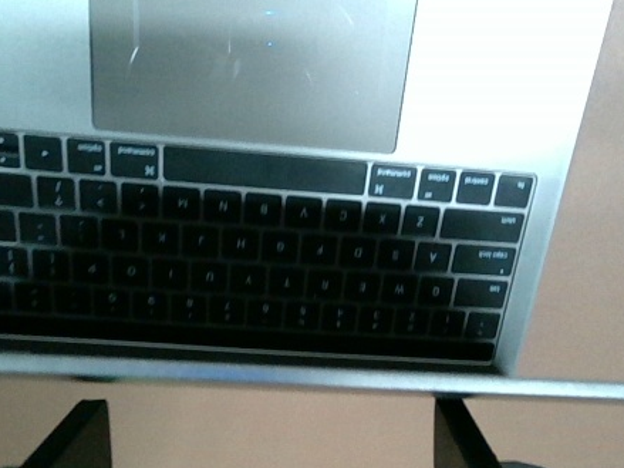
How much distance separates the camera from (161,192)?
0.252 meters

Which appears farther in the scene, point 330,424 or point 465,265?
point 330,424

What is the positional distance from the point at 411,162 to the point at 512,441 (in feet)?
0.604

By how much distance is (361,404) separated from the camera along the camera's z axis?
0.310m

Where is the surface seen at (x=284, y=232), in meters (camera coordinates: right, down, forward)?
(-0.013, -0.001, 0.262)

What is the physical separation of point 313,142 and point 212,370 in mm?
128

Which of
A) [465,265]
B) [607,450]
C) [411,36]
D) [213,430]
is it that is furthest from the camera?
[607,450]

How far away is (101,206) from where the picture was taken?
25.2 cm

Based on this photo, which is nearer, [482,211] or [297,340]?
[482,211]

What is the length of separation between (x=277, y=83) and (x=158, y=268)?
105 millimetres

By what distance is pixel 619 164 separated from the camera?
26.4 cm

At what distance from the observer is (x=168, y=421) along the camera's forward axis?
30.8 centimetres

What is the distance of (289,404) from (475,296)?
0.382 ft

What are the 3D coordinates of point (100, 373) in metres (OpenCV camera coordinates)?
(-0.106, 0.069, 0.279)

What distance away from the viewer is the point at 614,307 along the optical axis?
29.5cm

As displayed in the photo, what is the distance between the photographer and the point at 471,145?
252 mm

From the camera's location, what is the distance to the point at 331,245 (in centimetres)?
26.6

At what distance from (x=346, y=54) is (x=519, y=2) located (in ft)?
0.254

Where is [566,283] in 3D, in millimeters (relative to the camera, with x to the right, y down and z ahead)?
(132, 26, 288)

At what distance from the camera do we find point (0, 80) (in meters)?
0.228

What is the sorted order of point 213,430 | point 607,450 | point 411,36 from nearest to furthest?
point 411,36 → point 213,430 → point 607,450

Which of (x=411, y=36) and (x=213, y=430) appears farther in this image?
(x=213, y=430)

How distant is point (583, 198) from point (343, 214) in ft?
0.391
